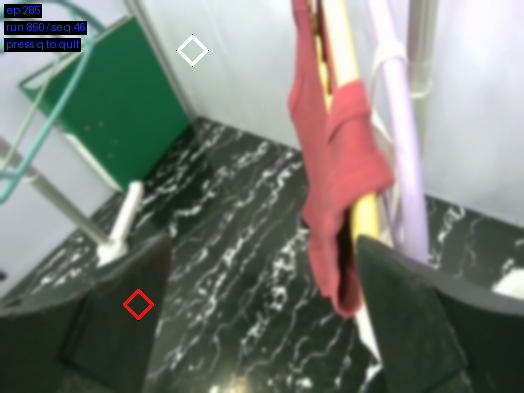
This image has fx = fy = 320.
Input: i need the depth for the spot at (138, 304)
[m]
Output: Approx. 0.111 meters.
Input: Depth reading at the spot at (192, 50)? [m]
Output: Approx. 0.735 meters.
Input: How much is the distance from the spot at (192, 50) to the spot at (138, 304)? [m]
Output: Approx. 0.741 meters.
